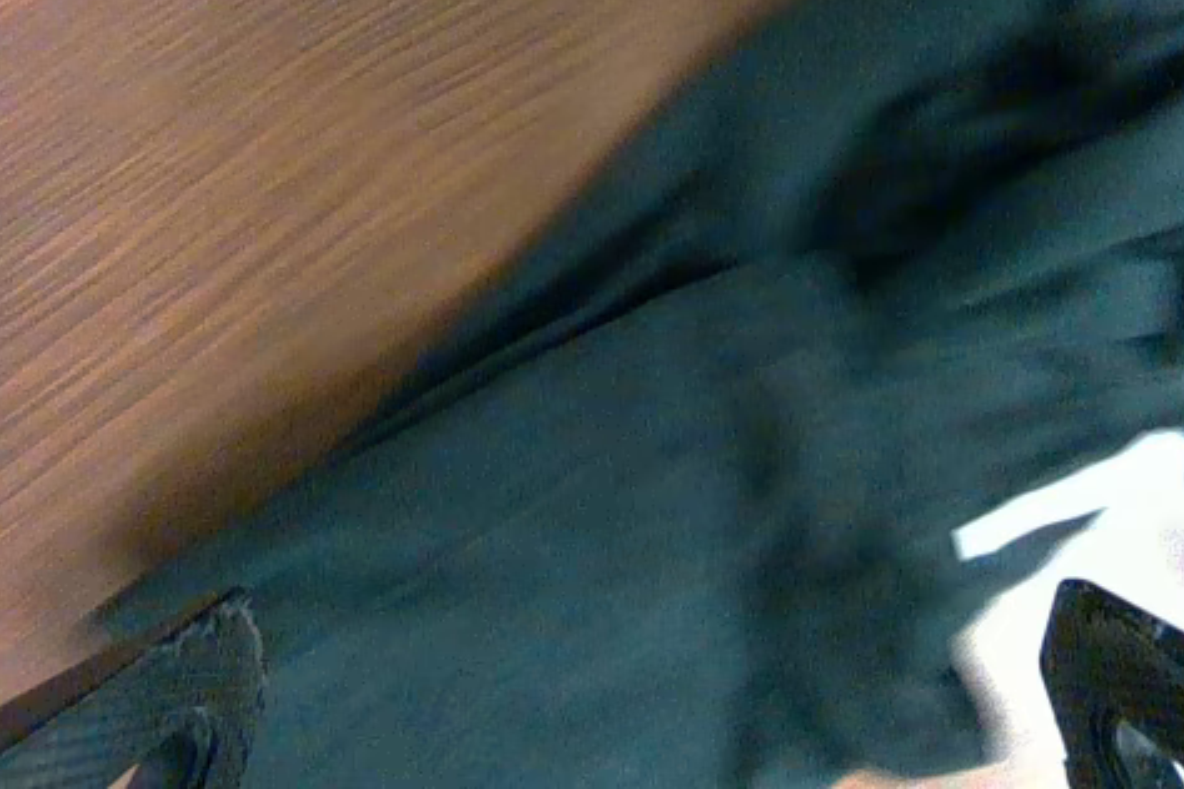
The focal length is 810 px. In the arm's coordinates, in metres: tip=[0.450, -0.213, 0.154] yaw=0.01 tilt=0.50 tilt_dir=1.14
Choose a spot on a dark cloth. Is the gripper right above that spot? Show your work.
Dark cloth: at (987, 235)
Going straight down, the gripper lands at: (545, 454)
Gap right in the image ≈ 0.127 m
Gap up in the image ≈ 0.064 m
Image right, in the arm's axes = (cos(yaw), sin(yaw)) = (cos(0.01), sin(0.01)) = (1.000, 0.010)
Image up, in the arm's axes = (-sin(yaw), cos(yaw)) = (-0.010, 1.000)
Move = gap right · image right + gap up · image up = 0.127 · (1.000, 0.010) + 0.064 · (-0.010, 1.000) = (0.126, 0.065) m
Target = tip + move = (0.450, -0.213) + (0.126, 0.065) = (0.576, -0.148) m
Length of the move = √(0.126² + 0.065²) = 0.142 m
Lined up (within 0.02 m)? 0.142 ≥ 0.02, so no
